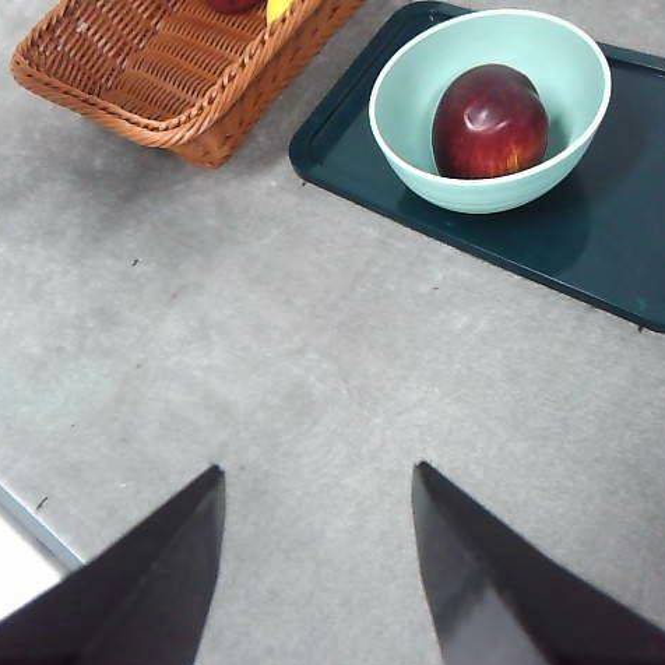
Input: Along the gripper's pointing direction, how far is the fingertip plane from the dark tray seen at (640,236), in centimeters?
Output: 21.9cm.
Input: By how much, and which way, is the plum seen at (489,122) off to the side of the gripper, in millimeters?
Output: 87mm to the right.
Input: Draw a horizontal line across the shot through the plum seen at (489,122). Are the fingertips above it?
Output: No.
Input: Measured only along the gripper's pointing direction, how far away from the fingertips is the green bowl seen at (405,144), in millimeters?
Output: 273mm.
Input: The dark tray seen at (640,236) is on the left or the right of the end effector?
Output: Right.
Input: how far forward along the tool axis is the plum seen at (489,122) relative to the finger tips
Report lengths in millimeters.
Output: 229mm.
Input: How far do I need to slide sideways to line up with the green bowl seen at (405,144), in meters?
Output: 0.051m to the right.
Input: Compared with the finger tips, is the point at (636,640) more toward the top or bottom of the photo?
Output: Bottom.
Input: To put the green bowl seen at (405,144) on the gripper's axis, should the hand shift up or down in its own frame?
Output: Up.
